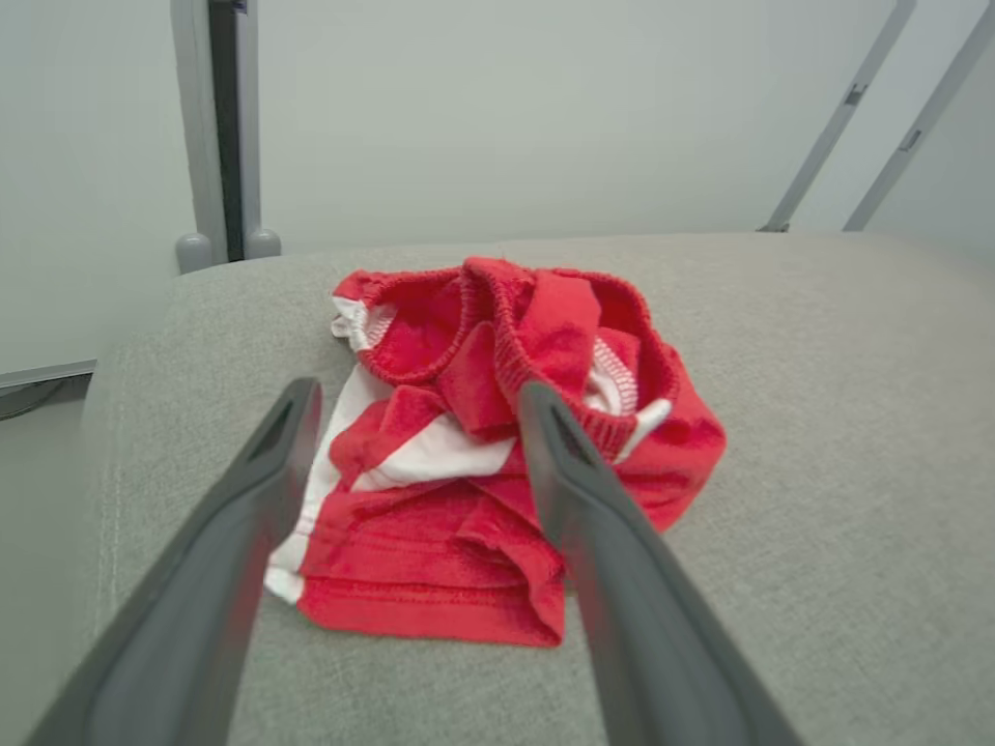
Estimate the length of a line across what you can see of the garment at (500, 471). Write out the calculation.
Physical size ≈ 12.8 cm
Edges: (477, 640), (529, 270)
Size in the image = √((529 − 477)² + (640 − 270)²) = 374 px
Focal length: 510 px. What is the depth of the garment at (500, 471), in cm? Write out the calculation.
Distance from the camera = focal length × physical size ÷ size in the image = 510 × 12.8 ÷ 374 = 17.5 cm
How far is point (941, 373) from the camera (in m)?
0.336
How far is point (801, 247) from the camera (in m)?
0.507
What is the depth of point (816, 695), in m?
0.165
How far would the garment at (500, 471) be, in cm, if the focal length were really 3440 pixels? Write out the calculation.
Distance from the camera = focal length × physical size ÷ size in the image = 3440 × 12.8 ÷ 374 = 117.7 cm
